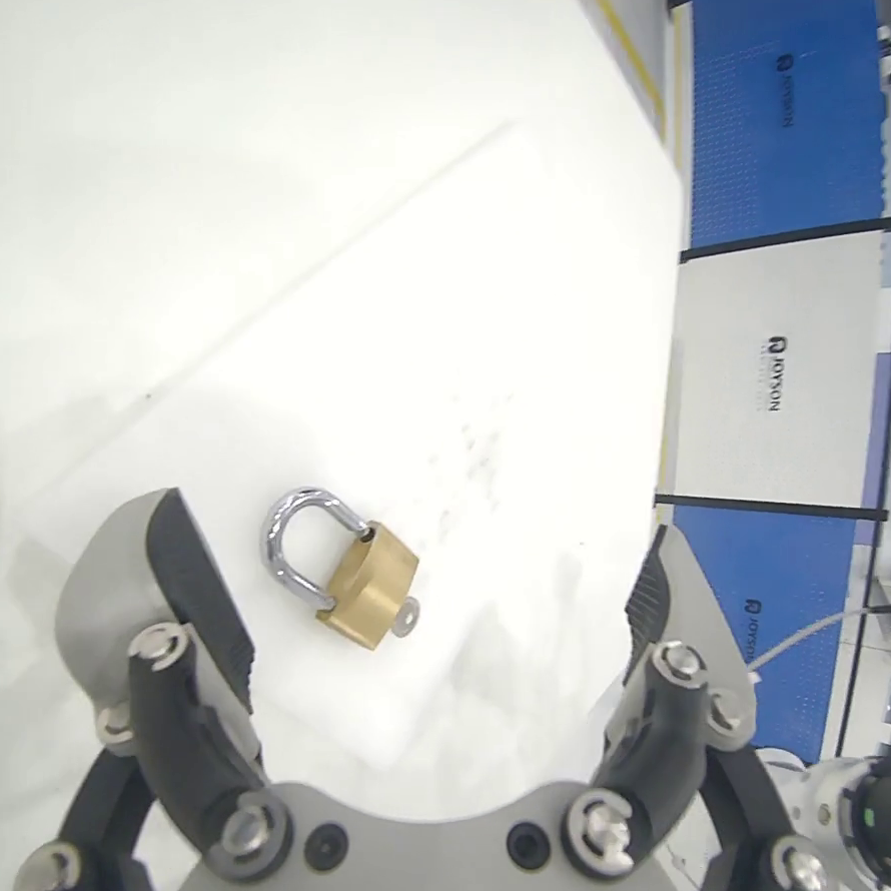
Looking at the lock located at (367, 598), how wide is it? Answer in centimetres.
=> 4.2 cm
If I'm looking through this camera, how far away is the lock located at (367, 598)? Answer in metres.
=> 0.183 m
